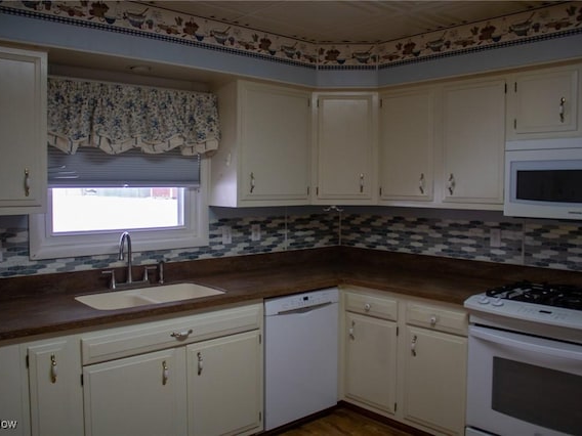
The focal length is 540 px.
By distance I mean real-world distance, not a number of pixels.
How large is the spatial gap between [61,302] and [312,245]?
1856mm

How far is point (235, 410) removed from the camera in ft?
9.16

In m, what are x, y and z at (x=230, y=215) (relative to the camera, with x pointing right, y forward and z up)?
(-0.40, 3.49, 0.02)

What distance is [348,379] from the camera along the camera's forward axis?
10.7 ft

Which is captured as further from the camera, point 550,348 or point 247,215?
point 247,215

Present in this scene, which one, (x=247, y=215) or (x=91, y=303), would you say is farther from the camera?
(x=247, y=215)

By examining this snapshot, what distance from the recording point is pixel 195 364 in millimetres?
2615

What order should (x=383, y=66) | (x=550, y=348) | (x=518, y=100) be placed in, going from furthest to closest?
(x=383, y=66)
(x=518, y=100)
(x=550, y=348)

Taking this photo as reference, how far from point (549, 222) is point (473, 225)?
1.57 ft

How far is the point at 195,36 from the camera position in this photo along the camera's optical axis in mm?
2901

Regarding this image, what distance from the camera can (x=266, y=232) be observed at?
3665 mm

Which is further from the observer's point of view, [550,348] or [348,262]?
[348,262]

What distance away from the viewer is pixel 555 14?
107 inches

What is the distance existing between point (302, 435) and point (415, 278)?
43.8 inches

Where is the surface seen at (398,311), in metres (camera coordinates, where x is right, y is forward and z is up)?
(0.59, 2.99, -0.52)

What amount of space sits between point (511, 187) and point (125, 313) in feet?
6.58

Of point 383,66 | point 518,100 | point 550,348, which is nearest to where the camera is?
point 550,348

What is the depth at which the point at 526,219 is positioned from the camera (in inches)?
118

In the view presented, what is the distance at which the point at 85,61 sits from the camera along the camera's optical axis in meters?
2.71

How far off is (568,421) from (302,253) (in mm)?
1959

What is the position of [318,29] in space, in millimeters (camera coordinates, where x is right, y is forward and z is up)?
(159, 3153, 1108)

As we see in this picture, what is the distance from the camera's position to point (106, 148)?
286 centimetres

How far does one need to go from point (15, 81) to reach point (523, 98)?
246cm
